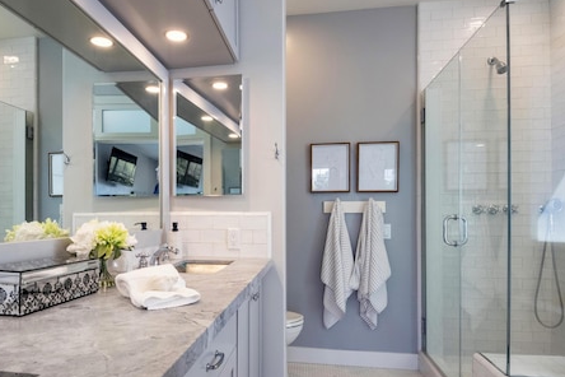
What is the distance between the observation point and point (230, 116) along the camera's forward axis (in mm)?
2091

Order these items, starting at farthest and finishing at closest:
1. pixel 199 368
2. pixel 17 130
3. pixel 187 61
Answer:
pixel 187 61, pixel 17 130, pixel 199 368

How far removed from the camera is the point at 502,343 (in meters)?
1.87

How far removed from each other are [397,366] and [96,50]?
285 centimetres

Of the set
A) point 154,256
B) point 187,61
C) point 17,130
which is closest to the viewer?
point 17,130

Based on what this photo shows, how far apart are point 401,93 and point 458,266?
4.45 feet

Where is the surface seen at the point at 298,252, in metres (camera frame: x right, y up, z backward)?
(0.12, -0.52, -2.98)

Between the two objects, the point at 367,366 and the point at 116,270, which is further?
the point at 367,366

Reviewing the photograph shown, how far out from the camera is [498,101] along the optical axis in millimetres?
2192

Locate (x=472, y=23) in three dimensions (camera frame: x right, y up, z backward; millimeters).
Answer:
(1388, 1204, -3021)

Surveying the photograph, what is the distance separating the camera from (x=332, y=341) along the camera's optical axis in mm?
2895

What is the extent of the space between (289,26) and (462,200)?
1.86 metres

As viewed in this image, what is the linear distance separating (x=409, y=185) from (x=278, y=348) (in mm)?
1652

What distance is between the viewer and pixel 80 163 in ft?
4.30

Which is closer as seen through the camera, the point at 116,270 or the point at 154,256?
the point at 116,270

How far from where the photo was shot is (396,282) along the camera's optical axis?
115 inches

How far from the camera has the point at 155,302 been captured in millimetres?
921

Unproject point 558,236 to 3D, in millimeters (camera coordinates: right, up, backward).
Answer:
(1611, -294, -2356)

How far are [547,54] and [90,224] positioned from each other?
295 cm

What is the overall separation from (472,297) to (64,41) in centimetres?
243

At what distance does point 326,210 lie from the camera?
9.70 ft

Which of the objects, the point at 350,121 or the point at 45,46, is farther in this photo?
the point at 350,121

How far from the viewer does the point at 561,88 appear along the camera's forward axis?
8.47 ft
